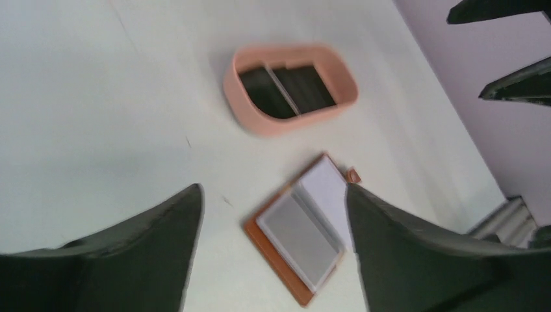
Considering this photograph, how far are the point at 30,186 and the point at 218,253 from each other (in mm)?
154

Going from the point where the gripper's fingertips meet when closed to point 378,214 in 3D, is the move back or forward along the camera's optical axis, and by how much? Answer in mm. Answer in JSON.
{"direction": "back", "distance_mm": 51}

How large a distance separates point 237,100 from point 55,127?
163mm

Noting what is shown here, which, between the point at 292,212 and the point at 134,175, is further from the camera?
the point at 292,212

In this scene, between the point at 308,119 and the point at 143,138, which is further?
the point at 308,119

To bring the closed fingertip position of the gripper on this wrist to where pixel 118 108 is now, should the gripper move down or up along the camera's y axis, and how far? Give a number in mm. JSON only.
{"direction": "up", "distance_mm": 63}

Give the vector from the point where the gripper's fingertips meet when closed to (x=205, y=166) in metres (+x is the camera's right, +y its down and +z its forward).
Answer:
(-0.071, -0.008, 0.131)

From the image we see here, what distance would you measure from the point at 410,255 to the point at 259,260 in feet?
0.72

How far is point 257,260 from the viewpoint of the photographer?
0.27 meters

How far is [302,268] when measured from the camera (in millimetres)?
280

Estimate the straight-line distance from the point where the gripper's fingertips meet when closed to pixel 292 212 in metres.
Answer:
0.16

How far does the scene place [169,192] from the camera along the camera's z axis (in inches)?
9.99

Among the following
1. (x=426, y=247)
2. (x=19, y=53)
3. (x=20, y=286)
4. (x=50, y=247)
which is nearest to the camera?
(x=20, y=286)

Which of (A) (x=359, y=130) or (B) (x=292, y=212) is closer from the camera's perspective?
(B) (x=292, y=212)

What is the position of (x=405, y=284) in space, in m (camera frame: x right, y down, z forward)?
(0.034, 0.033, 0.073)

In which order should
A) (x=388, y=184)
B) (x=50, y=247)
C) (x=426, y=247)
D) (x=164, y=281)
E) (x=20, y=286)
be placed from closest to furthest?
(x=20, y=286) < (x=426, y=247) < (x=164, y=281) < (x=50, y=247) < (x=388, y=184)

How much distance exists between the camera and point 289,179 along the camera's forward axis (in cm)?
32.6

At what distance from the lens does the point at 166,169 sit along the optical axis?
260mm

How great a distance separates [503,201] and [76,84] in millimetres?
753

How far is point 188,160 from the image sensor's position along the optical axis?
0.27 metres

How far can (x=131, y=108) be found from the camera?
266 millimetres

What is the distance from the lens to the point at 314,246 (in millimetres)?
295

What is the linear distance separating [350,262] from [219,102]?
0.24 meters

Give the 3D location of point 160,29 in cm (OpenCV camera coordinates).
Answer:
(-13.3, -14.6, 31.7)

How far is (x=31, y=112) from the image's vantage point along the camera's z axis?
8.82 inches

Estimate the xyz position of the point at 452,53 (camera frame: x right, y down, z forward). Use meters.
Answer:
(0.433, -0.255, 0.681)

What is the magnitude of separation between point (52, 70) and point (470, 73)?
2.592ft
